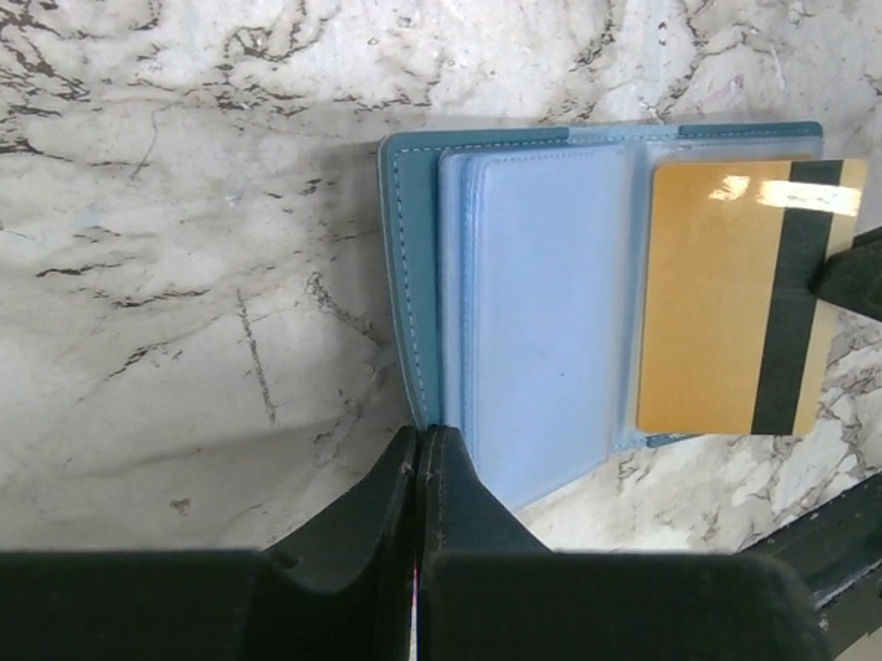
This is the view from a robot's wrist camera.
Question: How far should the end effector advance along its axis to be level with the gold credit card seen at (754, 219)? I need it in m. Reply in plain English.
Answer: Close to 0.057 m.

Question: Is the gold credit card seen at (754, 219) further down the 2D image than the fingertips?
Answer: No.

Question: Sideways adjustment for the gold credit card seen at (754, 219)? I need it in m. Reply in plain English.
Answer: Something like 0.089 m to the right.

